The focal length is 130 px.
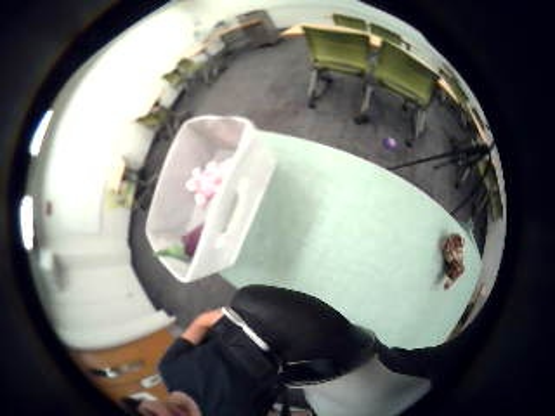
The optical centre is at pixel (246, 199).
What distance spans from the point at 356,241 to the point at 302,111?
4.322 ft

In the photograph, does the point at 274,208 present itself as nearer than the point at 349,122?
Yes

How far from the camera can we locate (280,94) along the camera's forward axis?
1.260 metres

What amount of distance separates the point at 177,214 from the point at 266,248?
29.9 cm

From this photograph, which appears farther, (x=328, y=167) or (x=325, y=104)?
(x=325, y=104)

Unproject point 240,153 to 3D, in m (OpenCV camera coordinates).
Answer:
(-0.011, -0.079, 0.222)

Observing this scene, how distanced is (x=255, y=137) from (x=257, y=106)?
4.838 feet

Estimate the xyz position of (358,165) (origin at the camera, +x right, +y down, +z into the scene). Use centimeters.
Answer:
(26.9, -8.2, 26.0)

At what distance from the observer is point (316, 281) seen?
26.6cm

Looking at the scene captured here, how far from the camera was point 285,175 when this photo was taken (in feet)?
1.129

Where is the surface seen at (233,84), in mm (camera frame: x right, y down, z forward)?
(-212, -1814, 1679)

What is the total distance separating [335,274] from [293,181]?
0.831ft

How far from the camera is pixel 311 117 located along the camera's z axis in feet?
3.459

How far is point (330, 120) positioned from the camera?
968mm

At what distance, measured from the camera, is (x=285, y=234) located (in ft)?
1.059

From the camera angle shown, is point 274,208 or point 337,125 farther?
point 337,125

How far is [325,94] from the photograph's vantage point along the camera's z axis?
3.362ft

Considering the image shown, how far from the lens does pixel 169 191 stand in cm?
36.7

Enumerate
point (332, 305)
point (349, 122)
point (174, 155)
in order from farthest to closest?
point (349, 122), point (174, 155), point (332, 305)

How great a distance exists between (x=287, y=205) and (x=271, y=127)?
1155 mm

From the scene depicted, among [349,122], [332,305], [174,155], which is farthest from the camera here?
[349,122]

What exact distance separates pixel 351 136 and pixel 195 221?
50.21 inches

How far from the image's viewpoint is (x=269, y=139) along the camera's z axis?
37.7 cm
